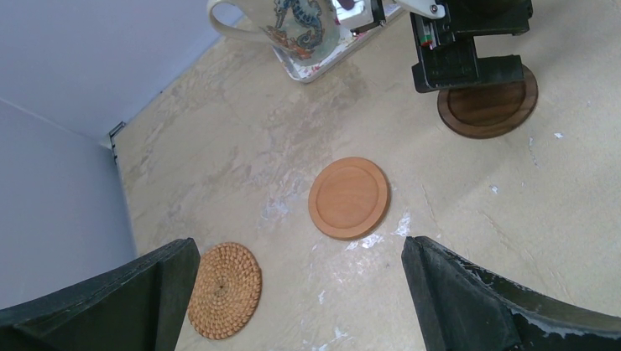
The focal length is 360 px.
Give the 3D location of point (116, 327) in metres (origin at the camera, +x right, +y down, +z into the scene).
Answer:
(-0.049, 0.039, 0.091)

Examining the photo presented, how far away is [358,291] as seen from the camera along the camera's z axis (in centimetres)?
34.0

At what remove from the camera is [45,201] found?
1.621ft

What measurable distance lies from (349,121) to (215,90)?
25.0 centimetres

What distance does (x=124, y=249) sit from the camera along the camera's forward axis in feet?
1.738

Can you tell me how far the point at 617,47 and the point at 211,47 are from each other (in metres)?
0.543

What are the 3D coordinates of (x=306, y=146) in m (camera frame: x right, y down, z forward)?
(-0.004, -0.035, 0.436)

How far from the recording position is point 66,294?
0.087 meters

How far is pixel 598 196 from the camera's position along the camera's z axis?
0.276m

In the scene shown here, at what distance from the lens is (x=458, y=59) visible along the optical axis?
0.268m

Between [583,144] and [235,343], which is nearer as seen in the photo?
[583,144]

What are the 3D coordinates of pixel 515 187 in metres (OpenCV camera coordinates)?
(0.179, 0.010, 0.308)

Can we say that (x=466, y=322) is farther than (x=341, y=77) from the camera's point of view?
No

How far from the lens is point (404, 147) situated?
37.3 cm

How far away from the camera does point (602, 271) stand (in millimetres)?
257

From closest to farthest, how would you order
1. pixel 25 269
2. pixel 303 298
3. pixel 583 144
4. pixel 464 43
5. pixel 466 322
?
1. pixel 466 322
2. pixel 464 43
3. pixel 583 144
4. pixel 303 298
5. pixel 25 269

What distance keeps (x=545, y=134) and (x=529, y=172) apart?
0.125ft

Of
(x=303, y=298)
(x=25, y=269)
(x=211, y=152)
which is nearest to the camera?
(x=303, y=298)

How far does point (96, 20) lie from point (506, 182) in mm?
595

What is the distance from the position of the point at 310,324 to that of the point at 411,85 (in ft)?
0.900

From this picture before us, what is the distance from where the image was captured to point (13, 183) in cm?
47.4

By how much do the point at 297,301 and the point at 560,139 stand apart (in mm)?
288

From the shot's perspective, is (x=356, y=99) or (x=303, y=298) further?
(x=356, y=99)
